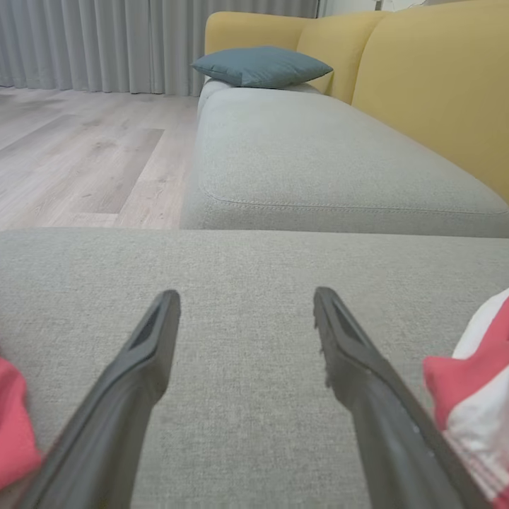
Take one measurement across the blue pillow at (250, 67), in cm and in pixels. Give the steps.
True span ≈ 63.2 cm
Edges: (193, 67), (329, 67)
Apparent span = 329 - 193 = 136 px
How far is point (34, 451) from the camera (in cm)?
14.3
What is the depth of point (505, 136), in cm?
63.9
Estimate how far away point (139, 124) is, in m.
2.23
